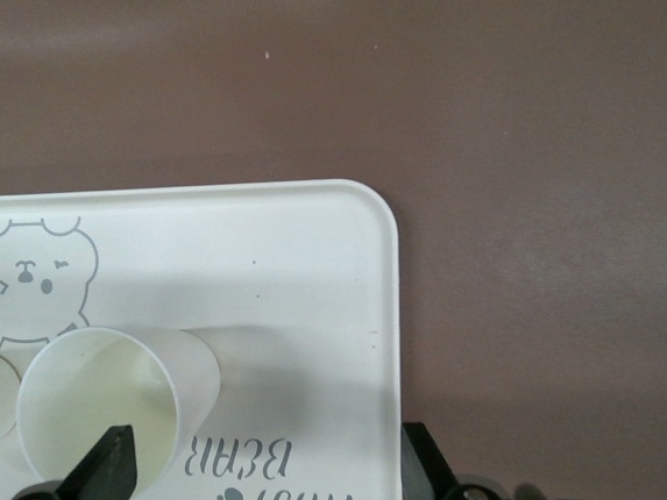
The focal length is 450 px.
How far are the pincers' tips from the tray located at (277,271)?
Around 11.5 centimetres

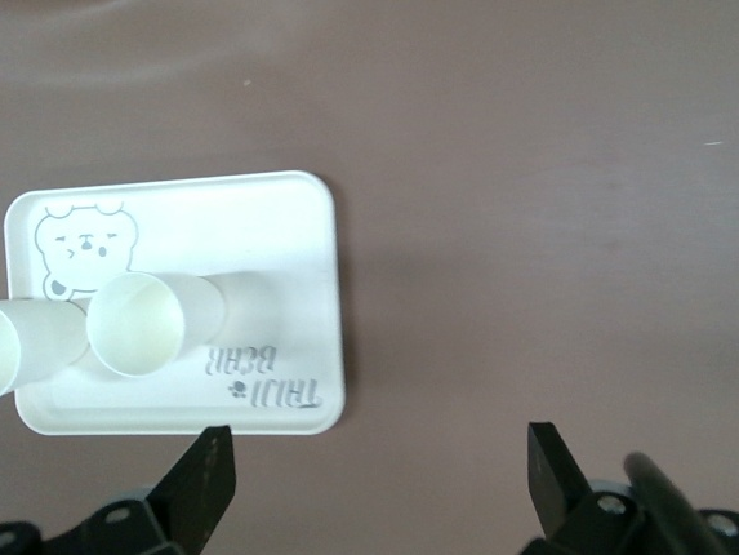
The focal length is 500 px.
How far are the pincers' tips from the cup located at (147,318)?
Around 33.0 centimetres

